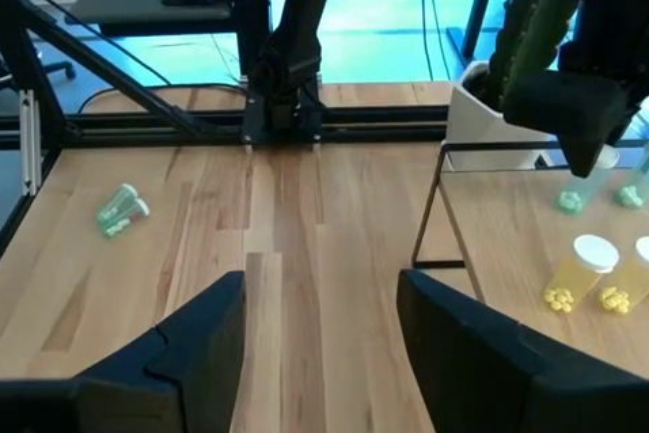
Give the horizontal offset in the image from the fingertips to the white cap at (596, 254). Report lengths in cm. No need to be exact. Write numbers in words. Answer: Right nineteen centimetres
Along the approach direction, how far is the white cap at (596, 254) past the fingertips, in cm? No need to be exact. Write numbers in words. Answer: Sixteen centimetres
